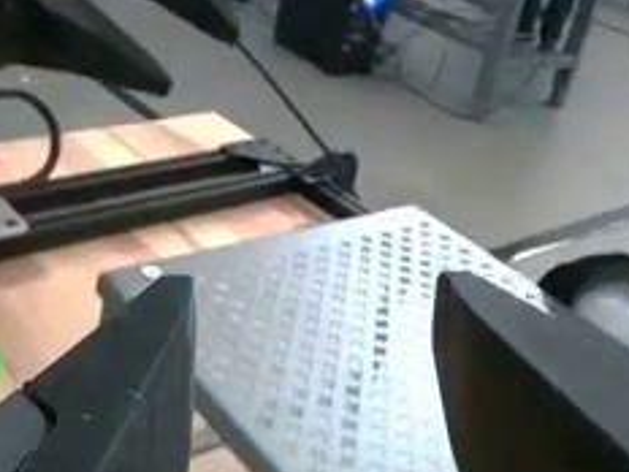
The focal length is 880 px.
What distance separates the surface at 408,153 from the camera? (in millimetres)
3136 mm
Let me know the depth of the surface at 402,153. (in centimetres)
312.9 cm
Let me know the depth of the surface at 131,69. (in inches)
13.4 in
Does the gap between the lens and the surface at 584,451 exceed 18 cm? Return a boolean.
False
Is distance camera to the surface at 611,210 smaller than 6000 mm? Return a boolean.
True
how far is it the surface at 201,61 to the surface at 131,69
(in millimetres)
3249 mm
